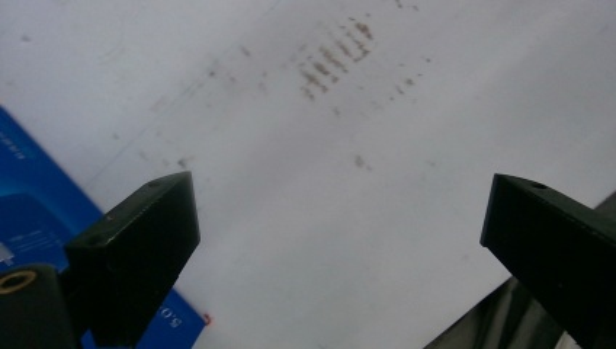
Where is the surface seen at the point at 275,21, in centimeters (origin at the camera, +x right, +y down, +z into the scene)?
(-2.6, -12.1, 24.8)

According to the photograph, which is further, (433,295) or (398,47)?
(433,295)

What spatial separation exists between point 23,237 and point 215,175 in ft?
0.412

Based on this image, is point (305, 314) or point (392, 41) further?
point (305, 314)

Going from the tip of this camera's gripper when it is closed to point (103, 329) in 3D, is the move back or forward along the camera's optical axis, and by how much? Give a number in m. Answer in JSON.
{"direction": "back", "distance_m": 0.050}

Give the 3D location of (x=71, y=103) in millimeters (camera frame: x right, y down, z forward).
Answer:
(-192, -57, 253)

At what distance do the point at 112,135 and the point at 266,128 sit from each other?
0.126 meters

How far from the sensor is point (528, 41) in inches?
9.85

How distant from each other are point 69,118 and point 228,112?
131mm

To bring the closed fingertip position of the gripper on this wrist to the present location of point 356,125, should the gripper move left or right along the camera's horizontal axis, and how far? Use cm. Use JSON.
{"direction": "right", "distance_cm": 3.0}

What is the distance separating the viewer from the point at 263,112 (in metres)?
0.255

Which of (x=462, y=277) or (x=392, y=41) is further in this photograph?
(x=462, y=277)

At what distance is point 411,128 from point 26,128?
1.029ft

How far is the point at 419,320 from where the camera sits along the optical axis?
0.274m

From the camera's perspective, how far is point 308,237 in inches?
10.42

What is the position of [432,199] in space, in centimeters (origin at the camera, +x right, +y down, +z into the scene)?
(10.3, 2.1, 26.3)

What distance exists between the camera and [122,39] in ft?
0.817

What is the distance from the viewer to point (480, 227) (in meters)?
0.266

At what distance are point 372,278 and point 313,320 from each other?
0.063 meters

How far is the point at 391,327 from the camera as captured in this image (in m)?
0.274

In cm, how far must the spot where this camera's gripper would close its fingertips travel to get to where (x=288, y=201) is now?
15.1

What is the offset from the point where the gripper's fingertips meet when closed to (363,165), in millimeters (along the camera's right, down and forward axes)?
(36, -15, 146)

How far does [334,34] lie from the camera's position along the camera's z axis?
24.9 centimetres

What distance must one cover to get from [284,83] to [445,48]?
13.2 cm

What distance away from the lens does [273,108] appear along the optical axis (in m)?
0.254
